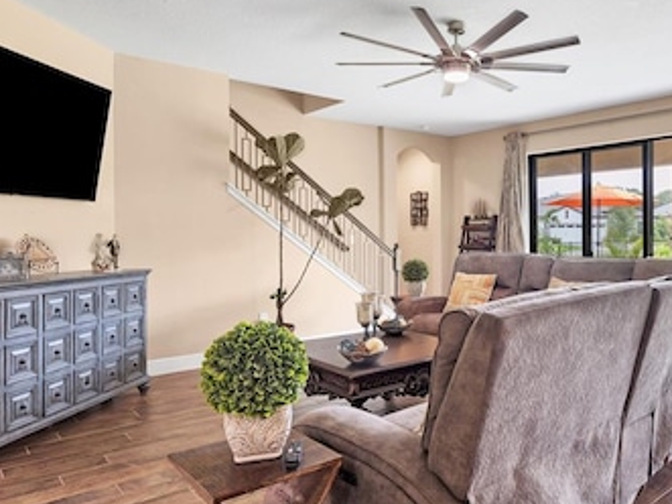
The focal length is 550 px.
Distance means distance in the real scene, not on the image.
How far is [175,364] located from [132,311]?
115 centimetres

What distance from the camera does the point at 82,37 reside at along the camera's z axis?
186 inches

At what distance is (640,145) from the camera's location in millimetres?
5936

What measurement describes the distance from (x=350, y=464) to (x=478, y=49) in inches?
109

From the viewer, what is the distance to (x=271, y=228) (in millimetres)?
6087

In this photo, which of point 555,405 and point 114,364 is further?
point 114,364

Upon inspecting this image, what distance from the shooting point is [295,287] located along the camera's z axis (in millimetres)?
6243

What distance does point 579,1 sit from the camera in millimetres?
3300

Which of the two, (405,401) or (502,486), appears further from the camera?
(405,401)

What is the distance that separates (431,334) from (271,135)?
4017 millimetres

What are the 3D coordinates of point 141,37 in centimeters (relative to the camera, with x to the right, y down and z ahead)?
(-146, -169, 468)

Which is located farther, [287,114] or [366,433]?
[287,114]

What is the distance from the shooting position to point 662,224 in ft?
18.9

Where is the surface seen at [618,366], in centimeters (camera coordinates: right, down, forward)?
(105, 43, 186)

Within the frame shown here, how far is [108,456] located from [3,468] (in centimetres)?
49

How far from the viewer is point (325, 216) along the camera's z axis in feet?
22.1

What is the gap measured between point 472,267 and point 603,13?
2.74 metres

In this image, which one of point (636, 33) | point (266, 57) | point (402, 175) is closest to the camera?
point (636, 33)

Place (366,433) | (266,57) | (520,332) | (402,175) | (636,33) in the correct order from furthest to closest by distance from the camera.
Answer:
(402,175)
(266,57)
(636,33)
(366,433)
(520,332)

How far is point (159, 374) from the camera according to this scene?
5.36 metres

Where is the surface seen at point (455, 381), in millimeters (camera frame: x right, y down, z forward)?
(357, 375, 1561)

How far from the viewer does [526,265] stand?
5009mm

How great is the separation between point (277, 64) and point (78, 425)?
327cm
